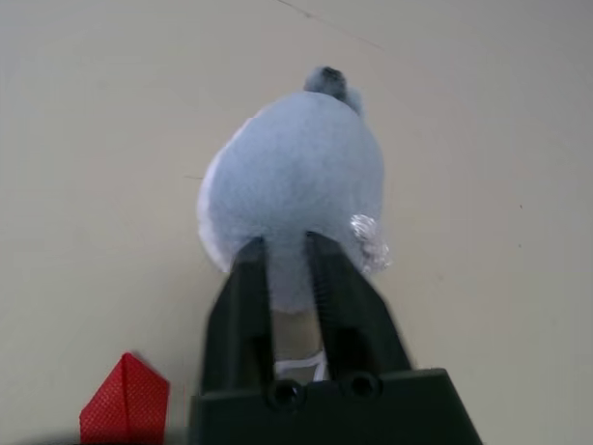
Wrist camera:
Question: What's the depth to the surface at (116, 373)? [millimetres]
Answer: 147 mm

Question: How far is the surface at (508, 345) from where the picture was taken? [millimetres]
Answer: 205 mm

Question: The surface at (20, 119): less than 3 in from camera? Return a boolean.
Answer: false

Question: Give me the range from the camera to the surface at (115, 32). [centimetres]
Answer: 21 cm

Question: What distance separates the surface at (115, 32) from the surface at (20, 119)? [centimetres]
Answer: 7 cm

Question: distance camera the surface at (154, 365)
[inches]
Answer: 6 in

